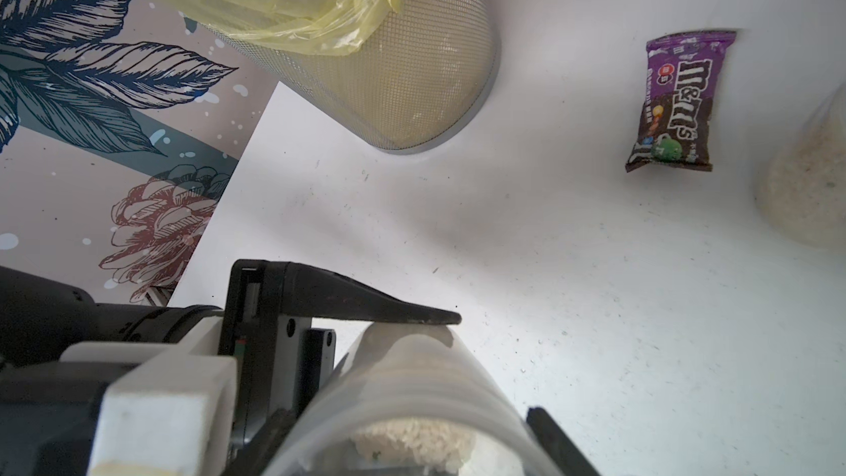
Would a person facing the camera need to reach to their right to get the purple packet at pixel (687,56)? No.
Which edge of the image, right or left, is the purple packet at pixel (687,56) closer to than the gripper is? Right.
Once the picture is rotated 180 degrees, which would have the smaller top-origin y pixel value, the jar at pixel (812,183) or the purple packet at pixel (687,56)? The jar.
